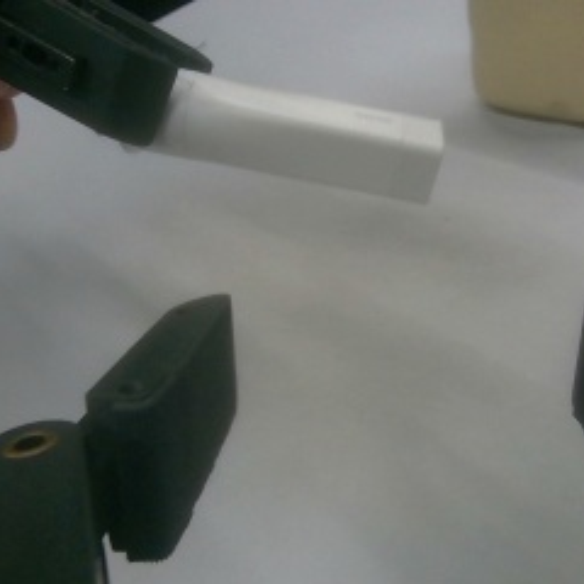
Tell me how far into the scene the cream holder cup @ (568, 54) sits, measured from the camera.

0.234 m

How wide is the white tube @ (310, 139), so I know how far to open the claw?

0.022 m

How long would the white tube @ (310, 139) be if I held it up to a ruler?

0.075 m

